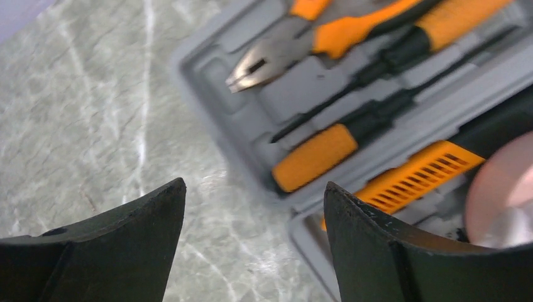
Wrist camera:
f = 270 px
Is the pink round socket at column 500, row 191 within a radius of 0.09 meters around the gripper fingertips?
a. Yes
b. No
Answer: b
